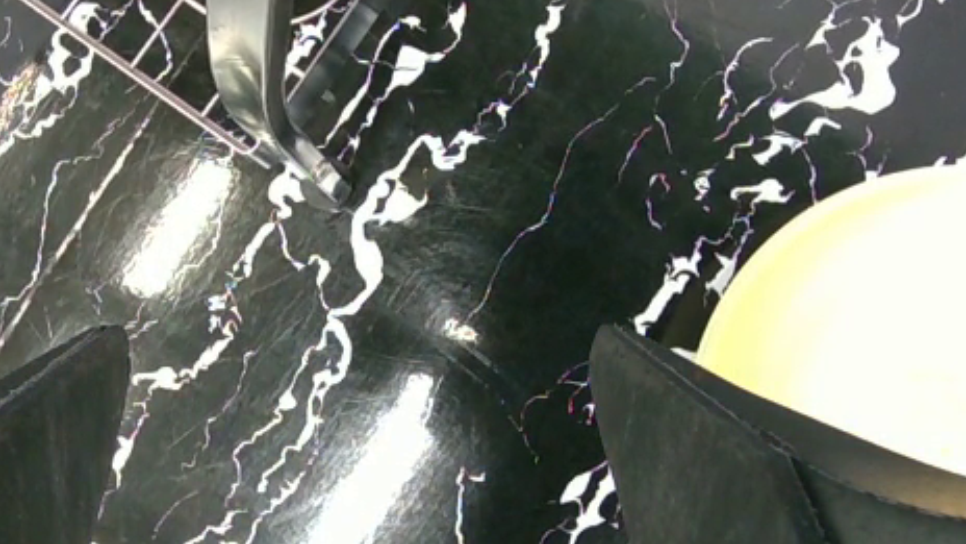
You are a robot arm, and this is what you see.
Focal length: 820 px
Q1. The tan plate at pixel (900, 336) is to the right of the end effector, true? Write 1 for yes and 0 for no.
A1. 1

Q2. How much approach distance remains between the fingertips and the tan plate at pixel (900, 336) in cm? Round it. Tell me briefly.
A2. Around 9 centimeters forward.

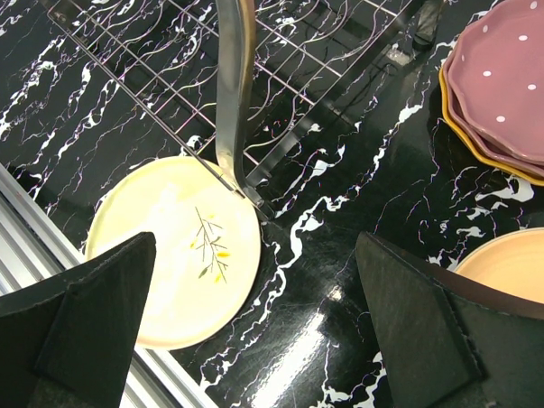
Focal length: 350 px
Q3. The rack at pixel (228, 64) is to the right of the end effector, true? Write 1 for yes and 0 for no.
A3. 0

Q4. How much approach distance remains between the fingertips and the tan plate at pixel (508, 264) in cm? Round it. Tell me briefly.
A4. Around 7 centimeters forward.

